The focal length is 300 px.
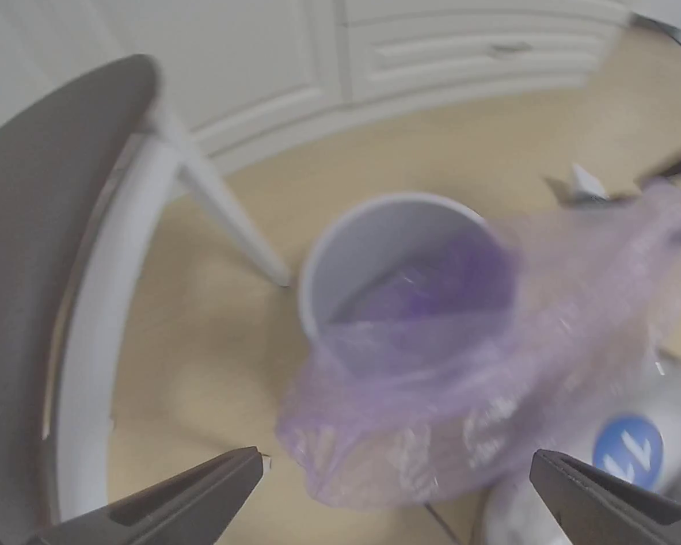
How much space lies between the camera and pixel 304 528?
0.406 meters

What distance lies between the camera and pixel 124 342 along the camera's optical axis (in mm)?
573

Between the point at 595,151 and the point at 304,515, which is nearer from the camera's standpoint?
the point at 304,515

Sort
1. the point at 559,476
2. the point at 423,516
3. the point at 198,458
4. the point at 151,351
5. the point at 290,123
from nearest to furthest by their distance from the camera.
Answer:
the point at 559,476, the point at 423,516, the point at 198,458, the point at 151,351, the point at 290,123

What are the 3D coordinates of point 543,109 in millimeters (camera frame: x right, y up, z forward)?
(548, 484, 672)

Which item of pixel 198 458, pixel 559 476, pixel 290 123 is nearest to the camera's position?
pixel 559 476

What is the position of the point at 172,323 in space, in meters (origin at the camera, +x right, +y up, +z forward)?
(-0.344, -0.095, 0.572)

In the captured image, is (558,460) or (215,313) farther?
(215,313)

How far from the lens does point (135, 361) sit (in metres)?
0.555

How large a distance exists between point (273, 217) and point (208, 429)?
1.409 ft

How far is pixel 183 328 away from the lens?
56.4 cm

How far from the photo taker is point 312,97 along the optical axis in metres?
0.577

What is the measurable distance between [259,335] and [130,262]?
356 mm

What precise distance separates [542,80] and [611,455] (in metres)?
0.926

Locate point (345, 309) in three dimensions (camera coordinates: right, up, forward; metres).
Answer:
(0.006, -0.053, 0.428)

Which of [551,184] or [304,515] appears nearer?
[304,515]

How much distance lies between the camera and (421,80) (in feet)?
1.966

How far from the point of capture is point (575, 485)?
0.158ft

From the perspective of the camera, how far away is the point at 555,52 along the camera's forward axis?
55.3 cm

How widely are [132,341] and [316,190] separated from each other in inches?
20.03

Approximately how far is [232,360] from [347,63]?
23.47 inches

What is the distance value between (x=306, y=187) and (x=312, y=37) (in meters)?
0.296

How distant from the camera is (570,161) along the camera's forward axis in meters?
0.595
